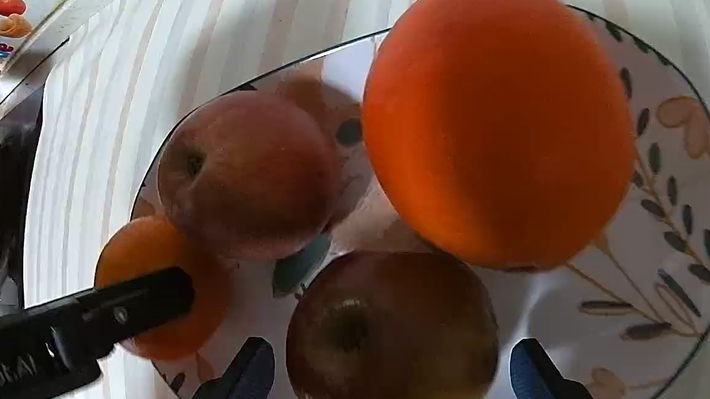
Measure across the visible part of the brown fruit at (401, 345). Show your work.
Actual size ≈ 5.9 cm
Edges: (286, 342), (498, 348)
Apparent size = √((498 − 286)² + (348 − 342)²) = 212 px
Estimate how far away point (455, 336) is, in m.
0.090
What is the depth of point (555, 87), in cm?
6.7
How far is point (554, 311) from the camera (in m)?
0.130
